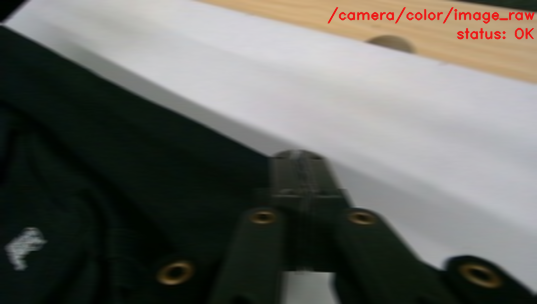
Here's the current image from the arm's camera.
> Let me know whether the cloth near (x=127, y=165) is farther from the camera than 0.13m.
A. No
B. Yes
B
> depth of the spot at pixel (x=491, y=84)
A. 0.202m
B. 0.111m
A
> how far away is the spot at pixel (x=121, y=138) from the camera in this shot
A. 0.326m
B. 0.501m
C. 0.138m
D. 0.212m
D
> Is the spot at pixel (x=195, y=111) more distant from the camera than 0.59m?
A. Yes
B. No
B
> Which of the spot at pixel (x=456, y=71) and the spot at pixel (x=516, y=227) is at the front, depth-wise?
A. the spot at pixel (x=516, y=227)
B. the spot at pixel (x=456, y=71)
A
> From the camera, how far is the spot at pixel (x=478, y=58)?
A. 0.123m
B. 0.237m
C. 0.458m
B
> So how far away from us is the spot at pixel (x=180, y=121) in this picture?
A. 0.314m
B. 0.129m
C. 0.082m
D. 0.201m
D
